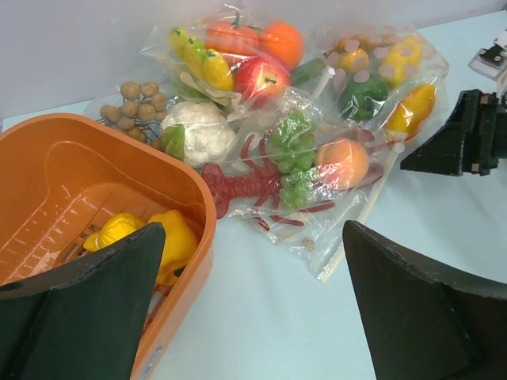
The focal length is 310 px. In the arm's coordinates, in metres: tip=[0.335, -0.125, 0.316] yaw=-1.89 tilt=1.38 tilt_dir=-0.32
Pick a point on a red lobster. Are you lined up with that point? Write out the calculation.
Red lobster: at (261, 182)
Going straight down, the gripper lands at: (256, 313)
Gap right in the image ≈ 0.010 m
Gap up in the image ≈ 0.175 m
Image right, in the arm's axes = (cos(yaw), sin(yaw)) = (cos(-1.89), sin(-1.89)) = (-0.314, -0.949)
Image up, in the arm's axes = (-sin(yaw), cos(yaw)) = (0.949, -0.314)
Move = gap right × image right + gap up × image up = 0.010 × (-0.314, -0.949) + 0.175 × (0.949, -0.314) = (0.163, -0.064) m
Goal = tip + move = (0.335, -0.125) + (0.163, -0.064) = (0.498, -0.189) m
Distance to move = √(0.163² + (-0.064)²) = 0.175 m
Lined up (within 0.02 m)? 0.175 ≥ 0.02, so no
